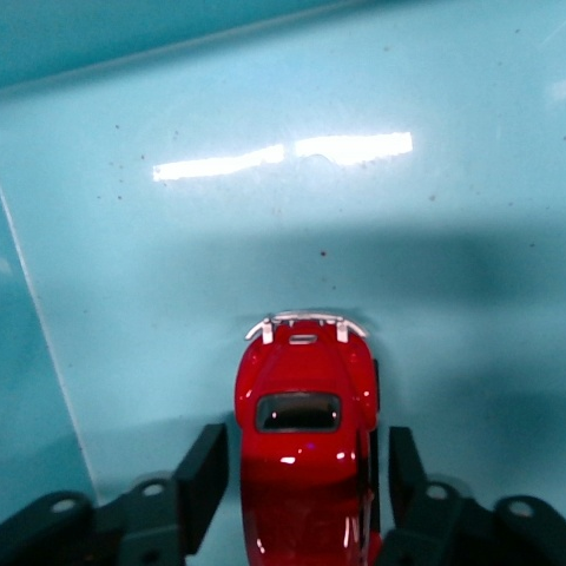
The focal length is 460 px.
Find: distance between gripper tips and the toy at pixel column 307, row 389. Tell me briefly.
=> The separation between the fingertips and the toy at pixel column 307, row 389 measures 43 millimeters.
